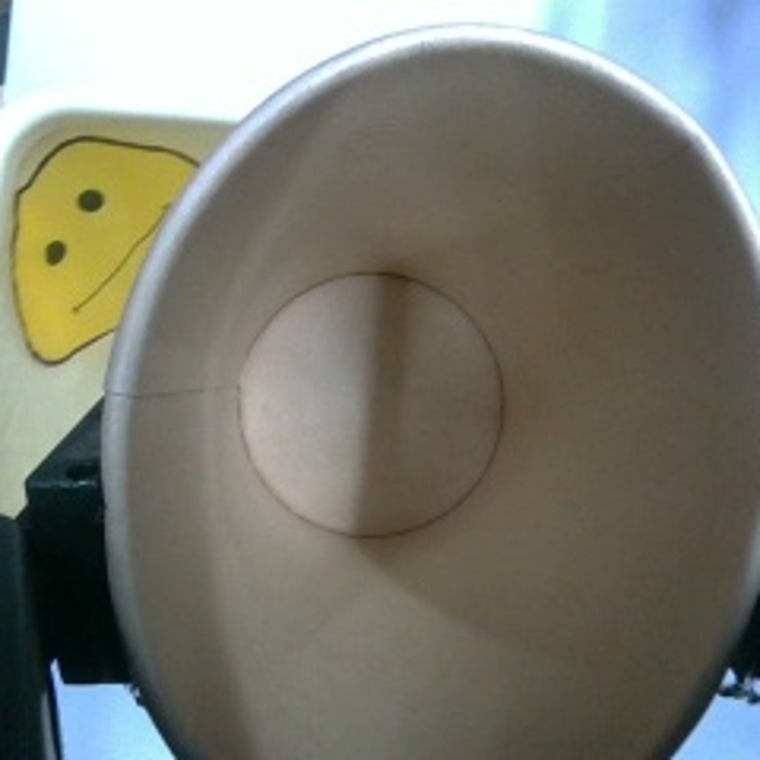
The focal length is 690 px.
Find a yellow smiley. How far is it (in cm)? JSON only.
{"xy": [80, 242], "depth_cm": 22.7}
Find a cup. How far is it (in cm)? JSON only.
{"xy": [432, 394], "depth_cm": 12.2}
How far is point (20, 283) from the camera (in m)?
0.211
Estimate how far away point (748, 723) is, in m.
0.338
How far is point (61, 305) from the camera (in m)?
0.232
